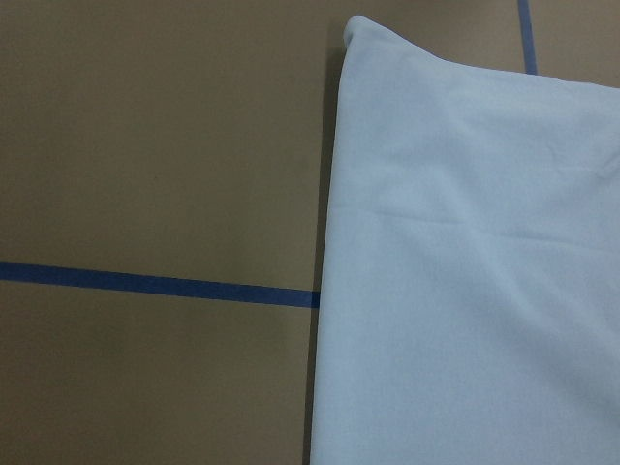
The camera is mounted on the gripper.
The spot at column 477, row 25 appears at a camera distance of 35.4 cm.
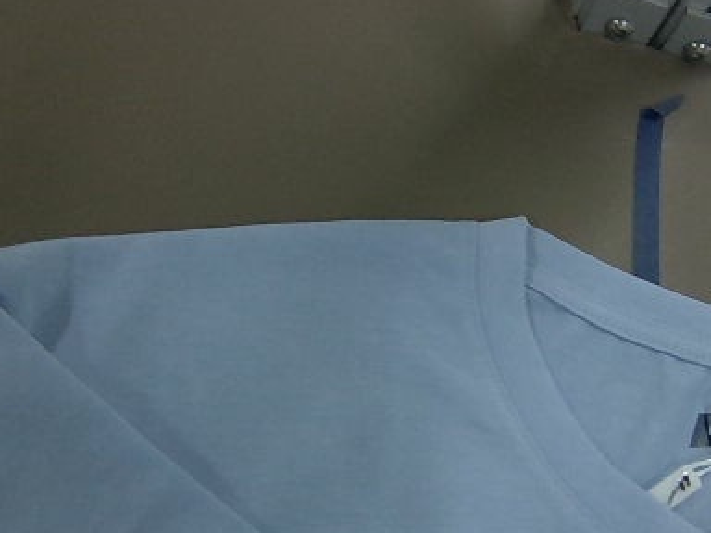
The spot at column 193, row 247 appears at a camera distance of 26.4 cm.
